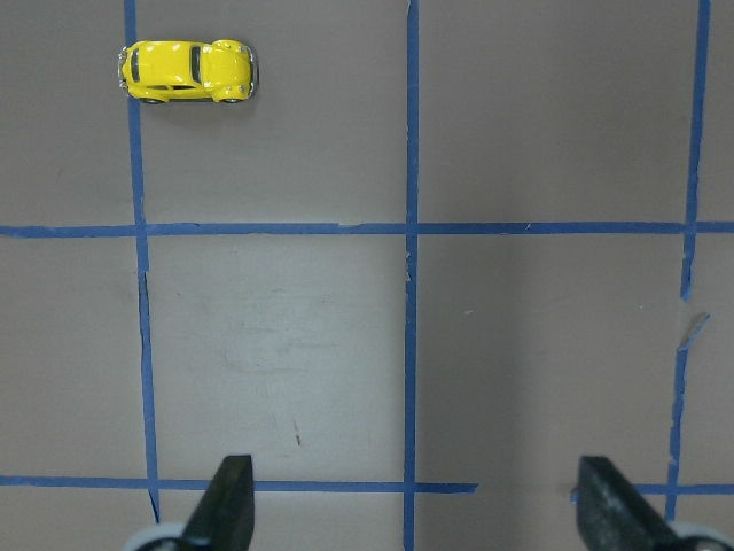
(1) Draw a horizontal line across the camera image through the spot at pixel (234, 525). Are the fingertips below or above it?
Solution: above
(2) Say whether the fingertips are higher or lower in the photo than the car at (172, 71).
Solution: lower
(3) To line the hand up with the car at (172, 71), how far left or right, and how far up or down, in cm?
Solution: 17.2 left, 19.4 up
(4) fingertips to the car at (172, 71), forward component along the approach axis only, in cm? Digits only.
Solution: 28.8
